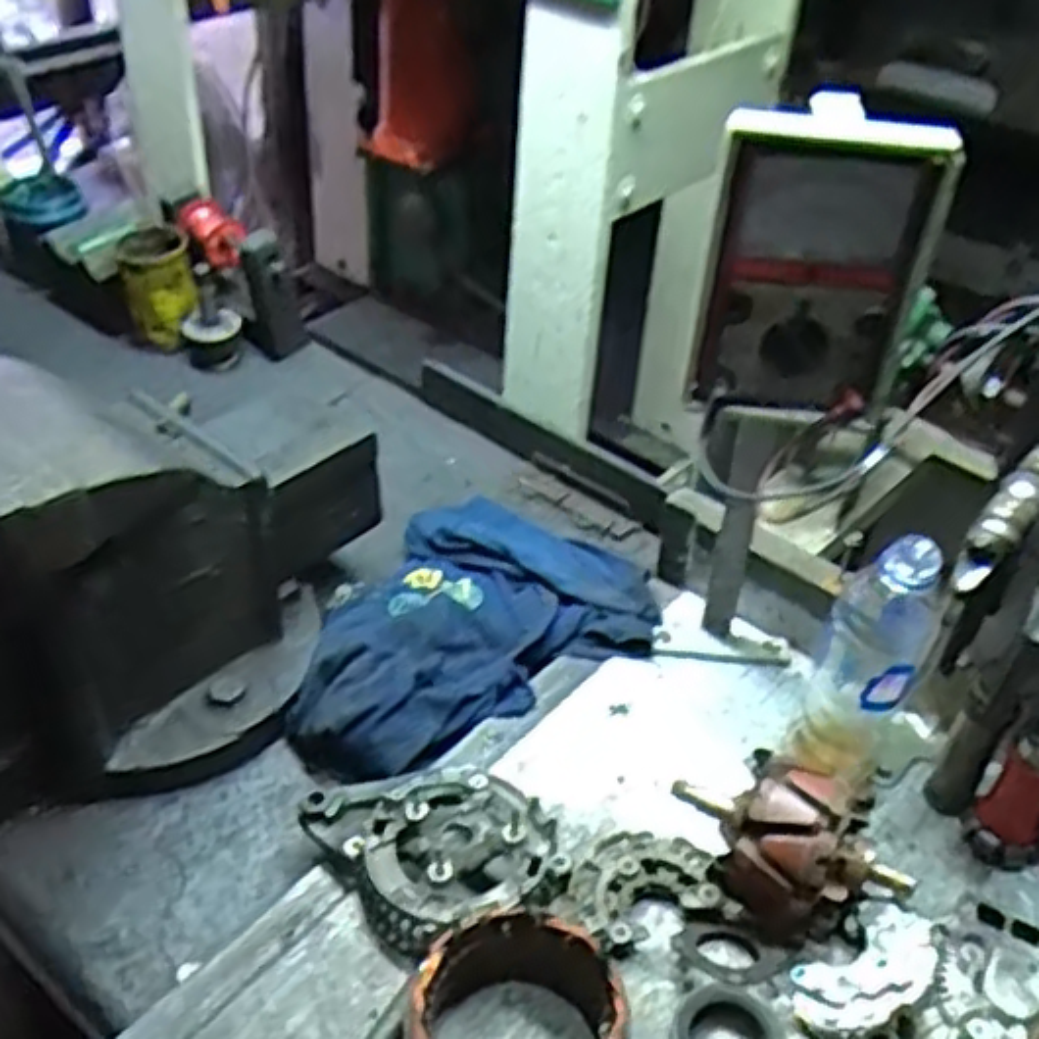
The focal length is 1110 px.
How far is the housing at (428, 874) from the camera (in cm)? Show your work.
Endpoints: (343, 883), (533, 800)
Real span ≈ 13.0 cm
Span in the image = √((533 − 343)² + (883 − 800)²) = 207 px
Distance from the camera = focal length × real span / span in the image = 1110 × 13.0 / 207 = 69.7 cm
